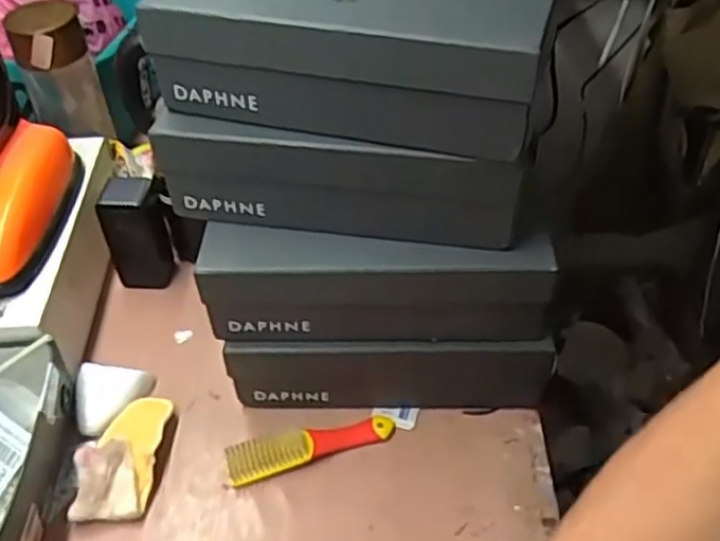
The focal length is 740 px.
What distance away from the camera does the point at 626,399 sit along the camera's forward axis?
1.104m

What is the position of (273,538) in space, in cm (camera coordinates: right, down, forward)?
(-7.5, 23.2, 65.2)

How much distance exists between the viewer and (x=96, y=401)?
2.389 ft

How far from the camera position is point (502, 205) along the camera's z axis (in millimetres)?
573

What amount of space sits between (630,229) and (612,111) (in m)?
0.250

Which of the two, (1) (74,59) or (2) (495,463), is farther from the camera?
(1) (74,59)

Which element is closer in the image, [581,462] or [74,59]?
[74,59]

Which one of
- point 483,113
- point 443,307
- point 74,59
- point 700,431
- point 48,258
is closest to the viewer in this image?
point 700,431

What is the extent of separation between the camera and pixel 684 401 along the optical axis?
0.377m

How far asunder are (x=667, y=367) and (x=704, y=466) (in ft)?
2.716

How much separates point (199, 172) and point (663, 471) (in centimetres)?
40.7

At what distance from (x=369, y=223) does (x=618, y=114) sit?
46.2 centimetres

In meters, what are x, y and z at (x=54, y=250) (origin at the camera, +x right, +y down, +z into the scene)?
(-0.307, -0.021, 0.741)

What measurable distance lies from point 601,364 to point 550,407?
104 mm

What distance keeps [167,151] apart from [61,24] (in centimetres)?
32.1

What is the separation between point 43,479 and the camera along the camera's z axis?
2.165 ft

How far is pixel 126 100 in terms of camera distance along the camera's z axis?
0.910 metres

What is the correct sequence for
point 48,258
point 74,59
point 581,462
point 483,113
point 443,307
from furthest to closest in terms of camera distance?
point 581,462
point 74,59
point 48,258
point 443,307
point 483,113

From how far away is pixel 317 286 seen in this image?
623mm

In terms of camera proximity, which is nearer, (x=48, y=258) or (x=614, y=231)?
(x=48, y=258)

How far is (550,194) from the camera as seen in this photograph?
1.033 metres

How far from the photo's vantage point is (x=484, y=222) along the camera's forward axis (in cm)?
59.1

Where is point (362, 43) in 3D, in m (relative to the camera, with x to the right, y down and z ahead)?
(0.002, -0.156, 0.505)
